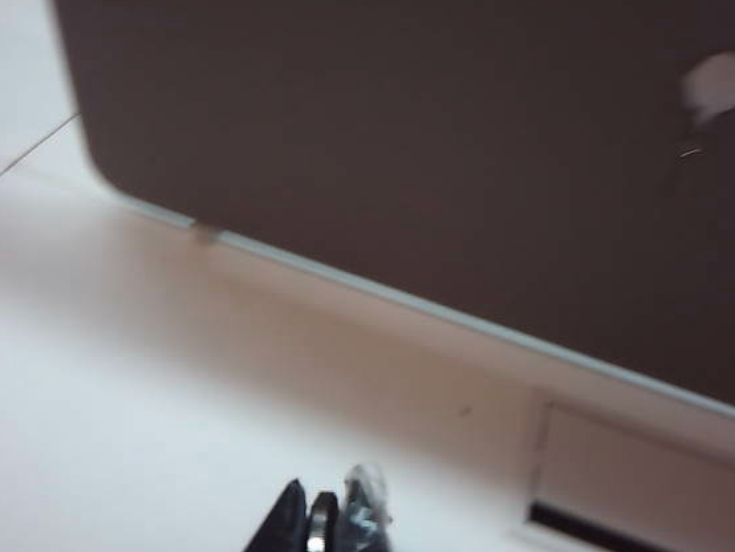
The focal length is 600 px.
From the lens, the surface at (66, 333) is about 46.3 cm away.
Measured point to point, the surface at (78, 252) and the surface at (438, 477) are 34.5 cm apart.
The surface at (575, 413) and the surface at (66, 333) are 38.9 cm apart.
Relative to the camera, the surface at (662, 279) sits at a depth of 38.4 cm.
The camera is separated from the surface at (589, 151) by 34.1 cm.
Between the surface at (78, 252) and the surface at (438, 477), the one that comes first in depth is the surface at (438, 477).
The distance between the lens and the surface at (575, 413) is 46.3 cm.
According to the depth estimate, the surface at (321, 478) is 41.0 cm from the camera.
